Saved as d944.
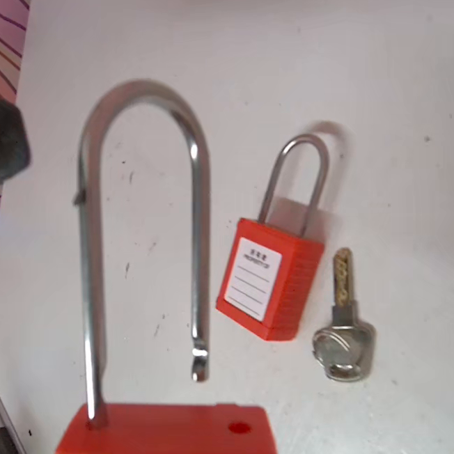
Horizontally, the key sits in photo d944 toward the right.
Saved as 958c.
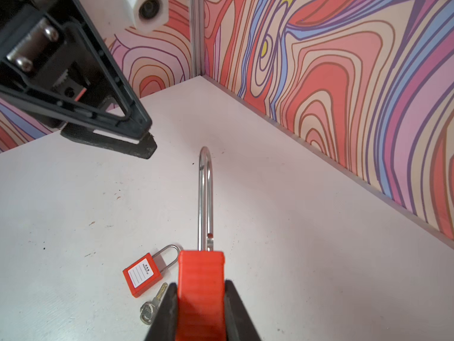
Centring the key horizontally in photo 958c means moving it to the right.
